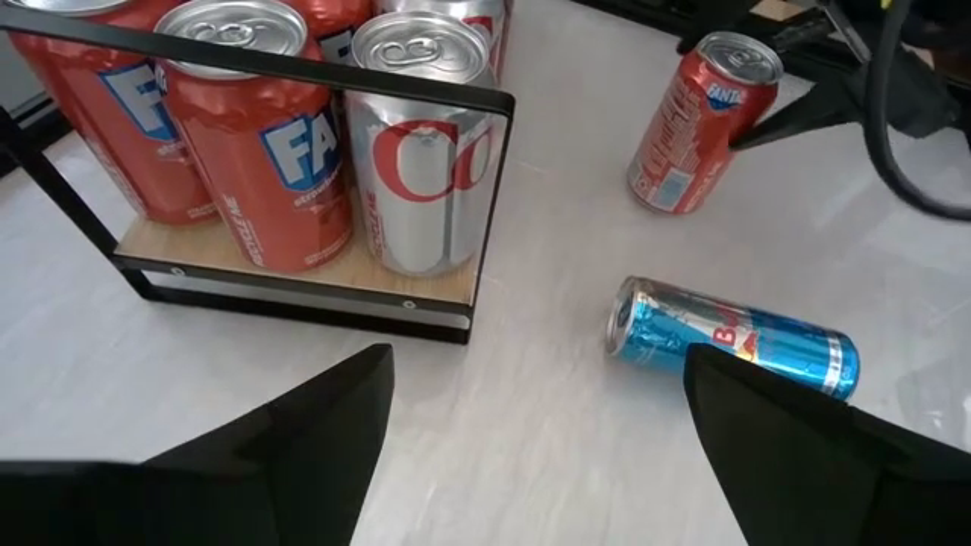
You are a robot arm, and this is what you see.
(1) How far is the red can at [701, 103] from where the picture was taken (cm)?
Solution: 30.2 cm
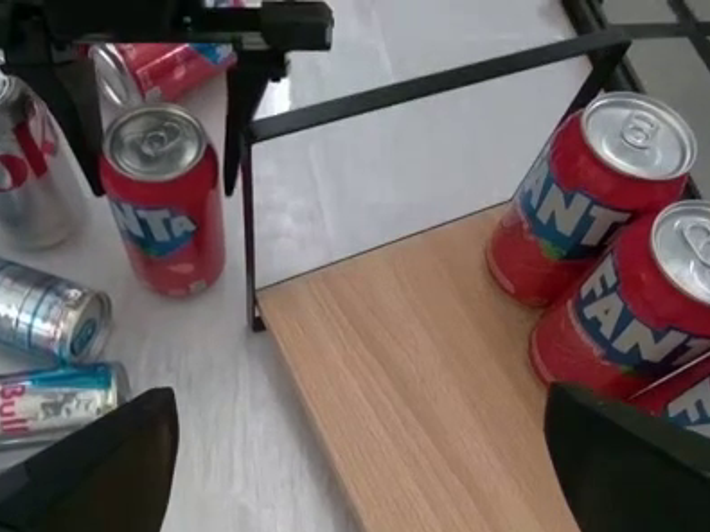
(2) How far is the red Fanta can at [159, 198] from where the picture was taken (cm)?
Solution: 30.3 cm
